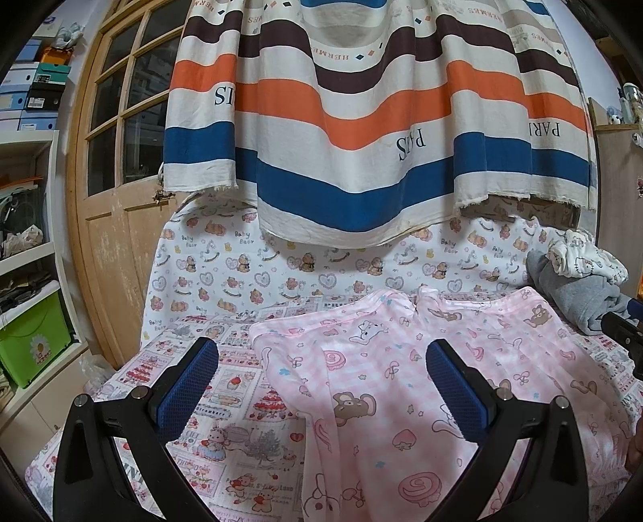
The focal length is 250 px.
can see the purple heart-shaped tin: no
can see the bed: yes
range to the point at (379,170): 32.4cm
